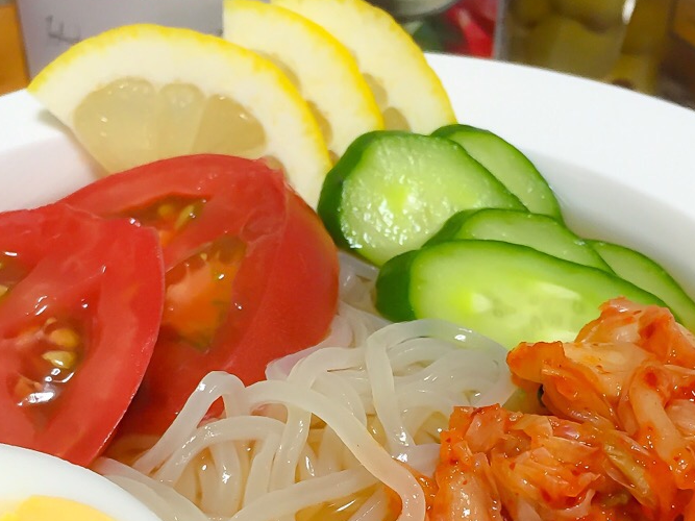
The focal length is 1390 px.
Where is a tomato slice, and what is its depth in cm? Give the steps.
Position in the image: (221, 272)
Endpoints: (215, 155), (229, 372)
Size in pixels = sqrt((229 - 215)^2 + (372 - 155)^2) = 217 px
Physical size: about 3.6 cm
Depth = focal length * physical size / size in pixels = 1390 * 3.6 / 217 = 23.1 cm
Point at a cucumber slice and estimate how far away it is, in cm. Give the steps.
Position in the image: (498, 290)
Endpoints: (377, 281), (661, 302)
Size in pixels = sqrt((661 - 377)^2 + (302 - 281)^2) = 285 px
Physical size: about 4.8 cm
Depth = focal length * physical size / size in pixels = 1390 * 4.8 / 285 = 23.4 cm
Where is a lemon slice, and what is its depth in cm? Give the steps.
Position in the image: (180, 103)
Endpoints: (41, 72), (322, 137)
Size in pixels = sqrt((322 - 41)^2 + (137 - 72)^2) = 288 px
Physical size: about 5.2 cm
Depth = focal length * physical size / size in pixels = 1390 * 5.2 / 288 = 25.1 cm
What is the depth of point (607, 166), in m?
0.252
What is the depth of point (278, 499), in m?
0.218
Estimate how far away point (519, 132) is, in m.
0.261
